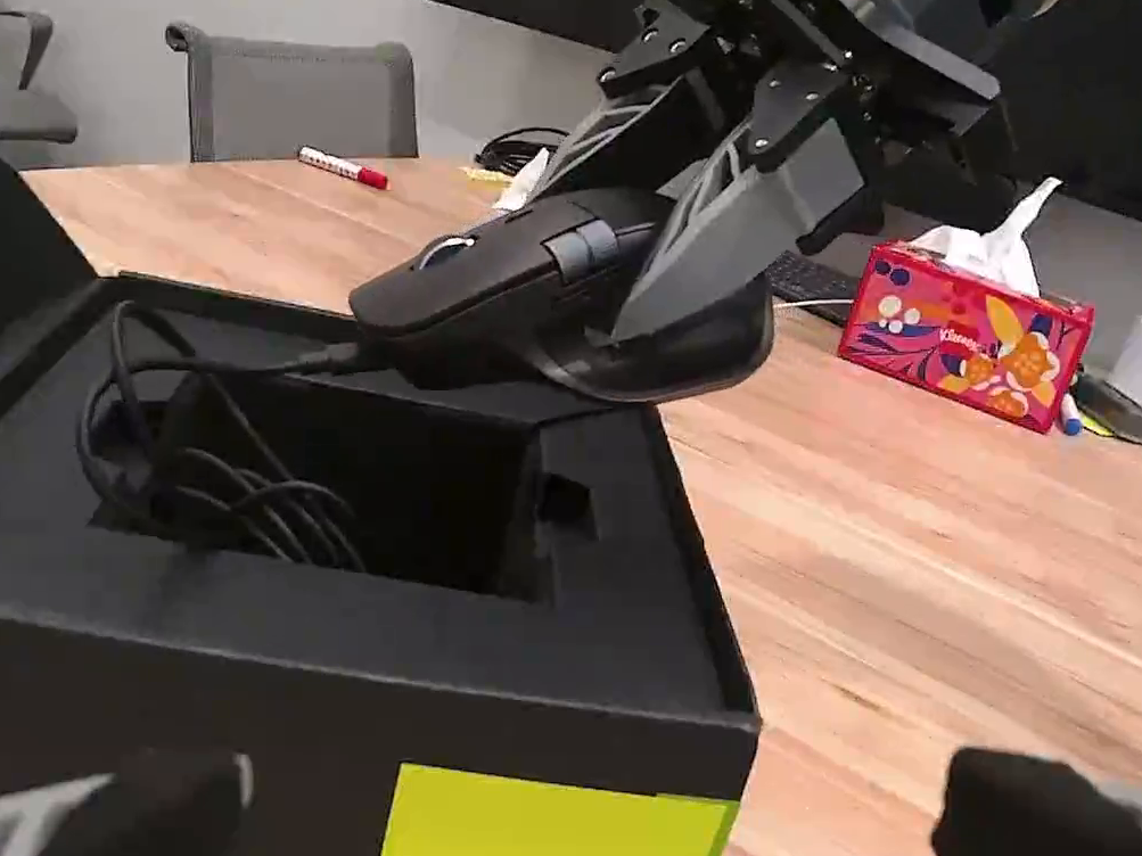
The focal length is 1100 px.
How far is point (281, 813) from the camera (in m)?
0.25
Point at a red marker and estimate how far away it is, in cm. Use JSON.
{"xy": [348, 167], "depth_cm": 134.6}
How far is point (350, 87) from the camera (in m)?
1.51
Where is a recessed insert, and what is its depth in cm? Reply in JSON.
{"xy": [450, 487], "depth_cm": 40.1}
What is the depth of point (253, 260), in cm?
96.5
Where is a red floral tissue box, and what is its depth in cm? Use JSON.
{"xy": [962, 335], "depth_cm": 109.8}
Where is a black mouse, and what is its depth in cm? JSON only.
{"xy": [510, 299], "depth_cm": 28.3}
